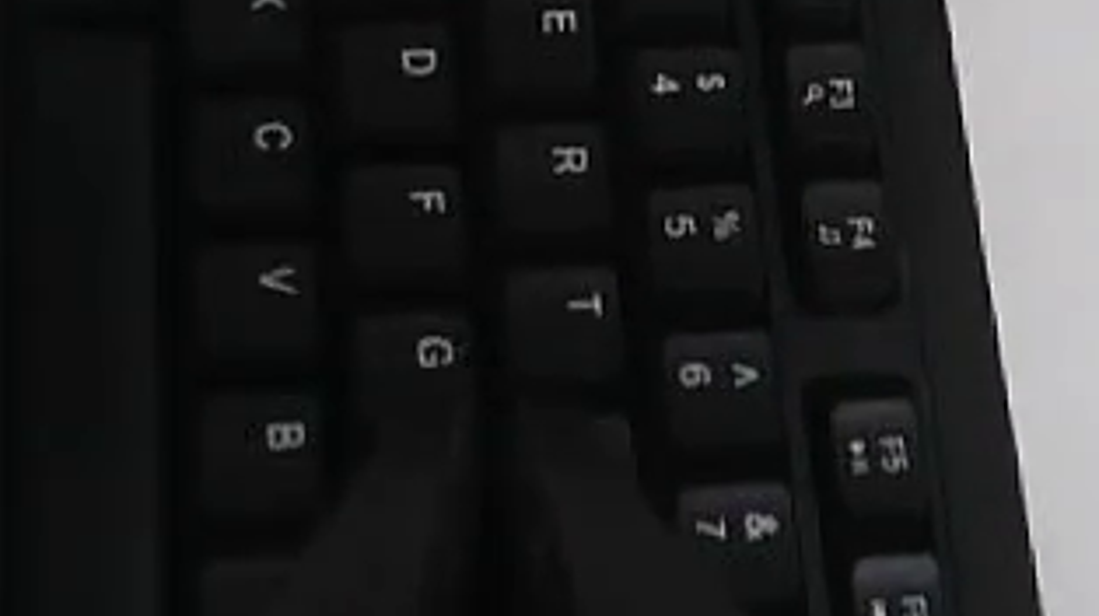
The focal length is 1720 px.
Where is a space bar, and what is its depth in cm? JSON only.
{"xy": [85, 523], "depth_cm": 20.1}
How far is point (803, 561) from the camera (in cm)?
21.0
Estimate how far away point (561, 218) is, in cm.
21.6
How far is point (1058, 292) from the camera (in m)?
0.25
